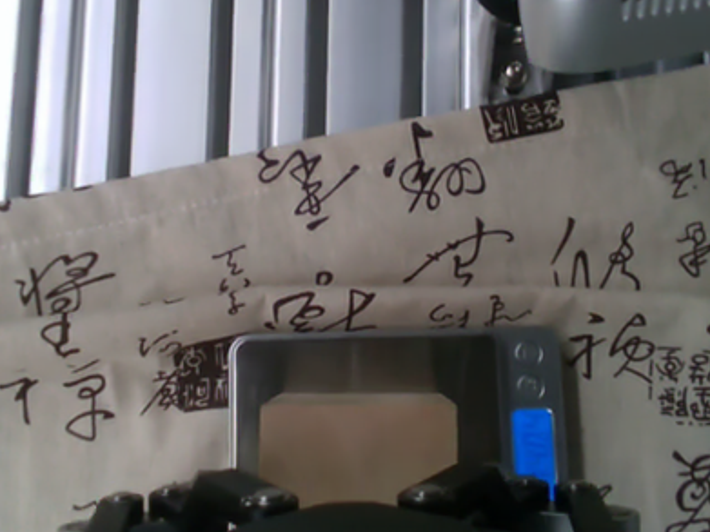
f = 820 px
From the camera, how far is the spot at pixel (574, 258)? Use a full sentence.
Measured from the camera, the spot at pixel (574, 258) is 13 inches away.

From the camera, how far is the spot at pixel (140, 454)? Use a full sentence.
Measured from the camera, the spot at pixel (140, 454) is 12 inches away.

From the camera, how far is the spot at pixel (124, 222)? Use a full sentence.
Measured from the camera, the spot at pixel (124, 222) is 13 inches away.

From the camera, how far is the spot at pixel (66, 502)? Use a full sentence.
Measured from the camera, the spot at pixel (66, 502) is 12 inches away.

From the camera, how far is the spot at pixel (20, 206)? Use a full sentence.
Measured from the camera, the spot at pixel (20, 206) is 13 inches away.

